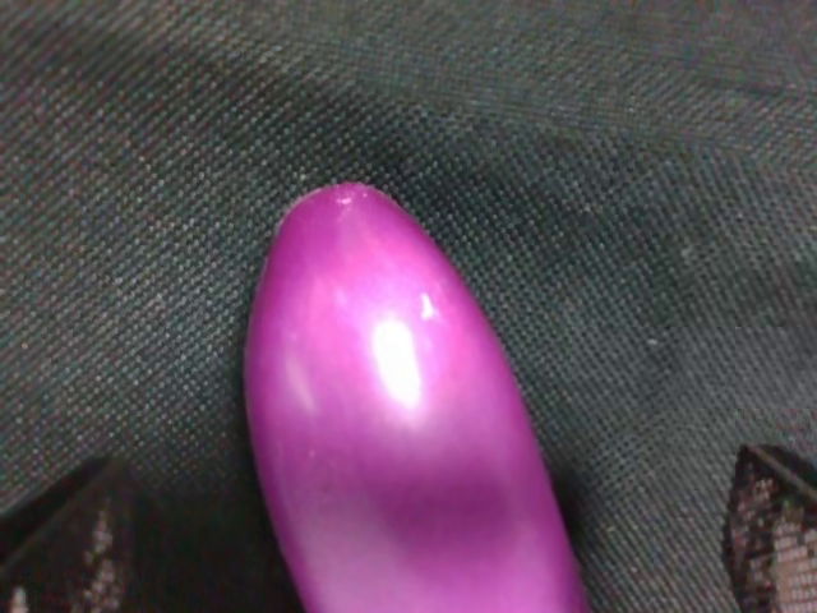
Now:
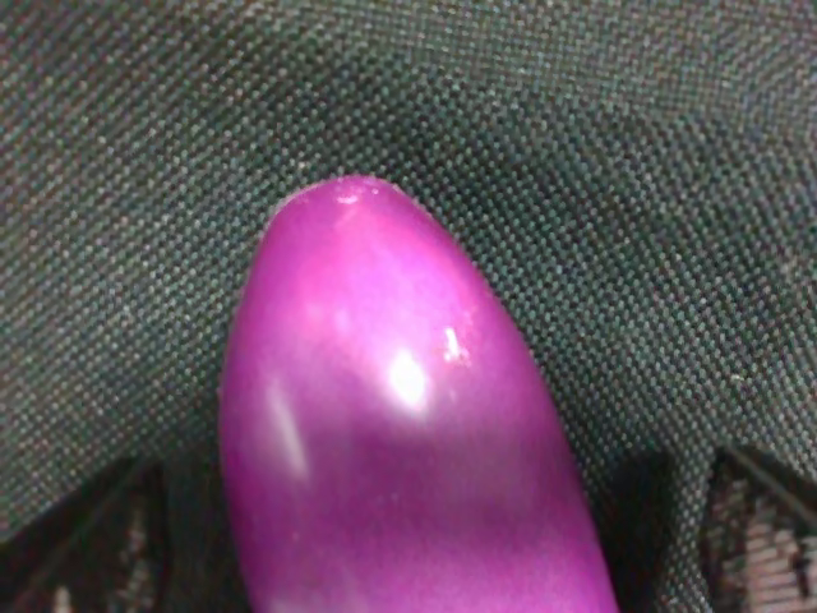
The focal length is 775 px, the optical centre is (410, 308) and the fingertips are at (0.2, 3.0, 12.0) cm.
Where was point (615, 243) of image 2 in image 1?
[552, 235]
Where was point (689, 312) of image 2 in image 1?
[613, 290]
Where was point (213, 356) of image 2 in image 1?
[230, 334]
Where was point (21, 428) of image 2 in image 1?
[68, 398]
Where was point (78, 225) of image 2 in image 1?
[120, 228]
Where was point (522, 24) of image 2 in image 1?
[474, 66]
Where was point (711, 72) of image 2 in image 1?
[621, 101]
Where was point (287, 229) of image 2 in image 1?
[297, 224]
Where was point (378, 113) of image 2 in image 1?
[364, 135]
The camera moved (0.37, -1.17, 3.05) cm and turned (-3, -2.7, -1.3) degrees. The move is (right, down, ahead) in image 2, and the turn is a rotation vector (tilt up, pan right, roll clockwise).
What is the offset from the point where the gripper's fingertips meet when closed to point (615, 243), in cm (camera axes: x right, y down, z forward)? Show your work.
In image 1: (552, 235)
Lens distortion: small
With the camera's turn undone = (552, 235) rotated by (3, 2.7, 1.3) degrees = (593, 197)
Parallax in y = 197 - 243 = -46 px
Pixels from centre = 197 - 308 = -111 px
Depth = (focal length * move down - pixels from centre * move ahead) / parallax = (775 * (-1.17) - (-111) * 3.05) / (-46) = (-906.75 - (-338.55)) / (-46) = -568.2 / (-46) = 12.4 cm
Right of the camera = (x - centre x) * depth / focal length = (615 - 410) * 12.4 / 775 = 3.3 cm
Down from the camera = (y - centre y) * depth / focal length = (243 - 308) * 12.4 / 775 = -1.0 cm
From the fingertips = (right, down, depth) - fingertips = (3.3, -1.0, 12.4) - (0.2, 3.0, 12.0) = (3.1, -4.0, 0.4) cm
Between the fingers? no
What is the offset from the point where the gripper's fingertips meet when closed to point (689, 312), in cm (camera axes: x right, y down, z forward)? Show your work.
In image 1: (613, 290)
Lens distortion: small
With the camera's turn undone = (613, 290) rotated by (3, 2.7, 1.3) degrees = (654, 254)
Parallax in y = 254 - 312 = -58 px
Pixels from centre = 254 - 308 = -54 px
Depth = (focal length * move down - pixels from centre * move ahead) / parallax = (775 * (-1.17) - (-54) * 3.05) / (-58) = (-906.75 - (-164.7)) / (-58) = -742.05 / (-58) = 12.8 cm
Right of the camera = (x - centre x) * depth / focal length = (689 - 410) * 12.8 / 775 = 4.6 cm
Down from the camera = (y - centre y) * depth / focal length = (312 - 308) * 12.8 / 775 = 0.1 cm
From the fingertips = (right, down, depth) - fingertips = (4.6, 0.1, 12.8) - (0.2, 3.0, 12.0) = (4.4, -2.9, 0.8) cm
Between the fingers? no
